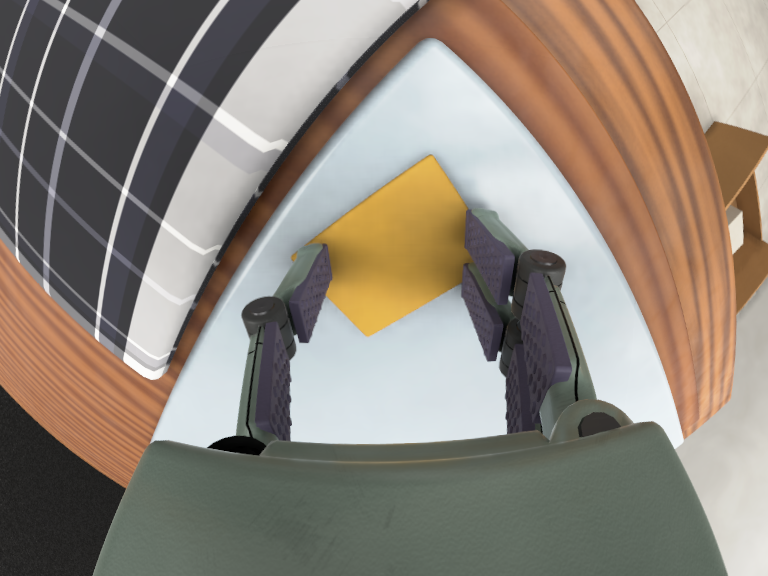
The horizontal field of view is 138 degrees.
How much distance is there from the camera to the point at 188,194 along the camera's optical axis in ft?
0.379

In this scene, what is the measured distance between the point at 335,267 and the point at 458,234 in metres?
0.058

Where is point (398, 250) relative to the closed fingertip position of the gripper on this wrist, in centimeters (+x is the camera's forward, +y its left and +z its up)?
(1.3, -0.1, 1.2)

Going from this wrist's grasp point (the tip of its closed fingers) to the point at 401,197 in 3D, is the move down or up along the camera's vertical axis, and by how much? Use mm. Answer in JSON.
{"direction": "up", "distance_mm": 33}

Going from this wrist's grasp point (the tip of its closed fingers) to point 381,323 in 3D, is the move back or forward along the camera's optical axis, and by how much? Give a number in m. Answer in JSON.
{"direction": "forward", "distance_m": 0.034}

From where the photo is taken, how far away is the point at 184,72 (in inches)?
3.47

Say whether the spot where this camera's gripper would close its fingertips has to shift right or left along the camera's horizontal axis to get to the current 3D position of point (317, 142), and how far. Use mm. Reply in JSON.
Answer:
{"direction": "left", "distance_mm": 34}

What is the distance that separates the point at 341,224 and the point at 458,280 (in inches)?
2.40

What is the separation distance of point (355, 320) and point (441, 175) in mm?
84

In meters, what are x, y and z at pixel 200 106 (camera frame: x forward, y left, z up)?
(0.096, 0.072, 0.071)

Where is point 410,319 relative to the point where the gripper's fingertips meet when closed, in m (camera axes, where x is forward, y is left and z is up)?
(0.036, -0.008, -0.022)

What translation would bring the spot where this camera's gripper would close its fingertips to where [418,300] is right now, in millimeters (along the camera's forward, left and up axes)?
(27, -11, -12)

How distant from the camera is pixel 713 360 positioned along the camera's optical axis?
215 millimetres

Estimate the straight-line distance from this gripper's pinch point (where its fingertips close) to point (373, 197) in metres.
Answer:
0.034

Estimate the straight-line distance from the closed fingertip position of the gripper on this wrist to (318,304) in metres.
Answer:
0.034

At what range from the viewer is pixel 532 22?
97 mm

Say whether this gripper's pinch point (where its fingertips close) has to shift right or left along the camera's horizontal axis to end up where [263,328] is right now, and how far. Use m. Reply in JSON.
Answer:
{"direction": "left", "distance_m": 0.042}

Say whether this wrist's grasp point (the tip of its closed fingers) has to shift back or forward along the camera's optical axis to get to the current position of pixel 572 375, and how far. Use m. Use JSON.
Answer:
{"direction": "back", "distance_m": 0.078}

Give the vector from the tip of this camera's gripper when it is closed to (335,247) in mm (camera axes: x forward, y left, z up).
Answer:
(12, 28, 13)

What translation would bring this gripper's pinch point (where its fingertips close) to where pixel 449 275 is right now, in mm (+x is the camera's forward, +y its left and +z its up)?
(19, -25, 1)
